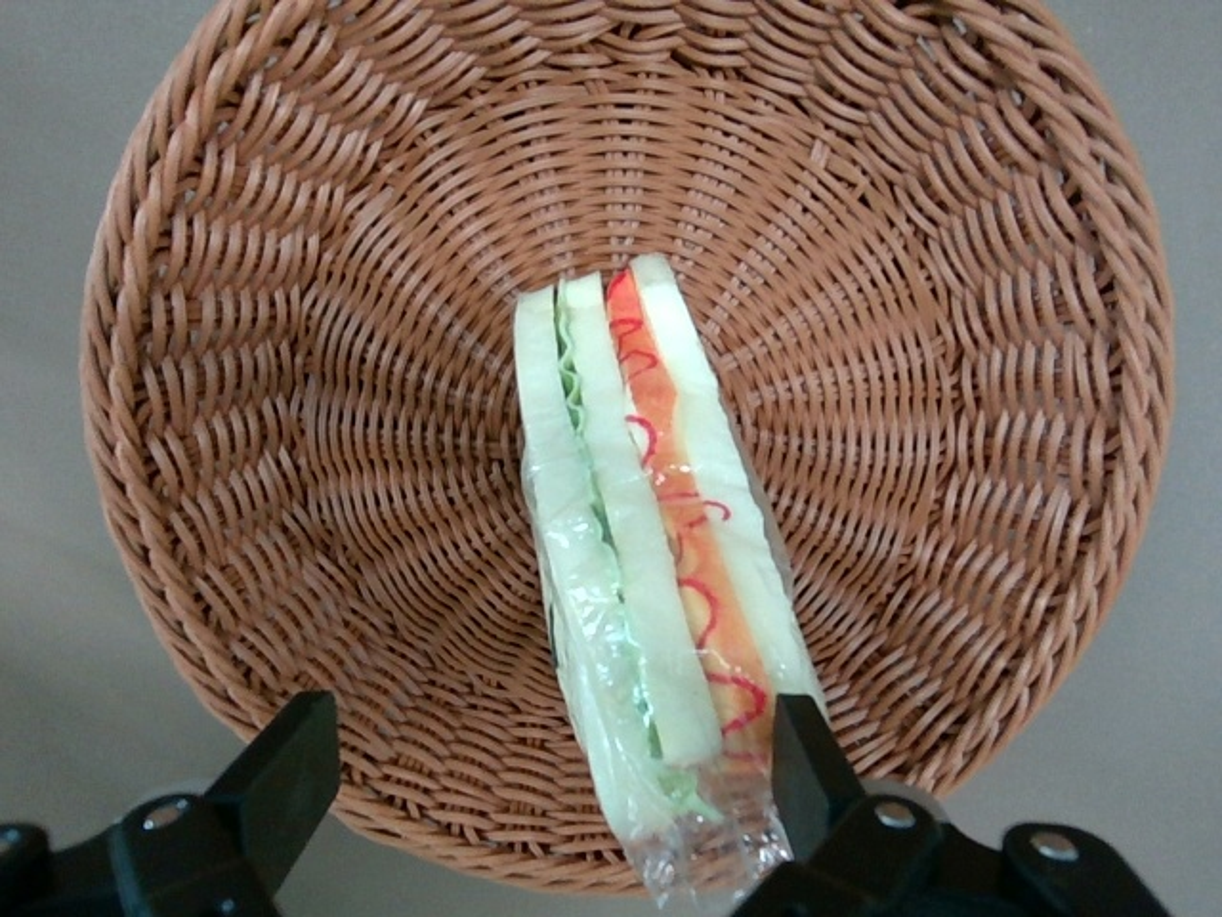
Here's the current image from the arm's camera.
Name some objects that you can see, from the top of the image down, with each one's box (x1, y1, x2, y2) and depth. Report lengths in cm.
brown wicker basket: [82, 0, 1172, 892], 23.0 cm
wrapped sandwich: [514, 256, 823, 894], 15.7 cm

